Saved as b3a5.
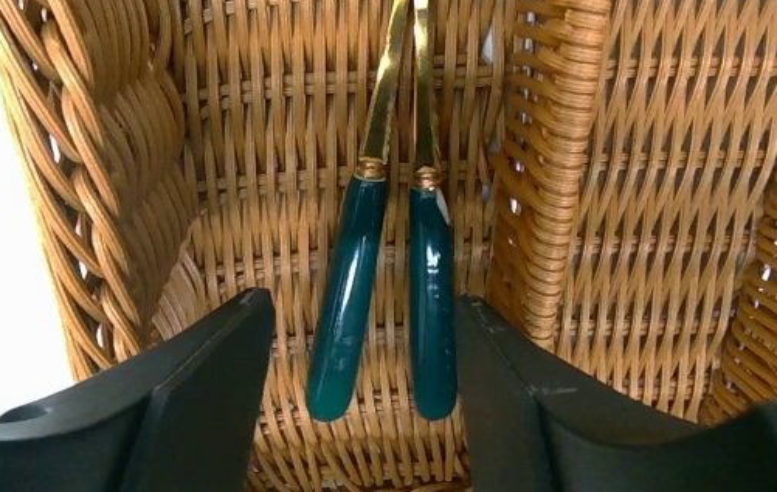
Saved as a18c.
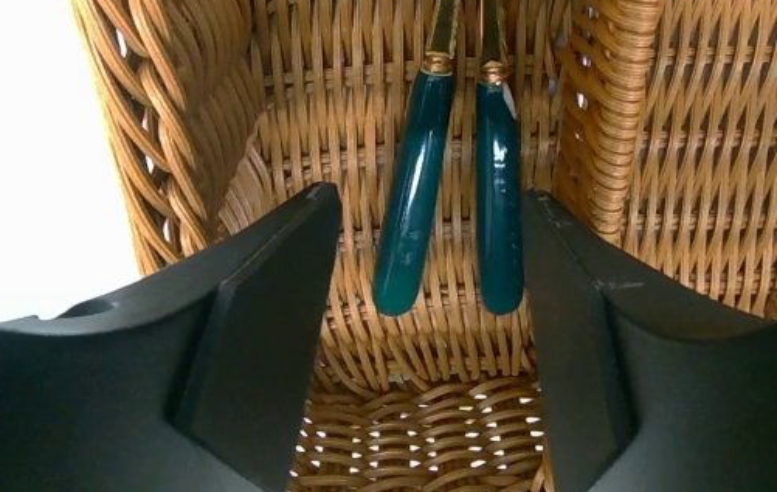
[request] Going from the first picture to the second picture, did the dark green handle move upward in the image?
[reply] yes
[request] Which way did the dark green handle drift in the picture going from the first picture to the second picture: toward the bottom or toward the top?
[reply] toward the top
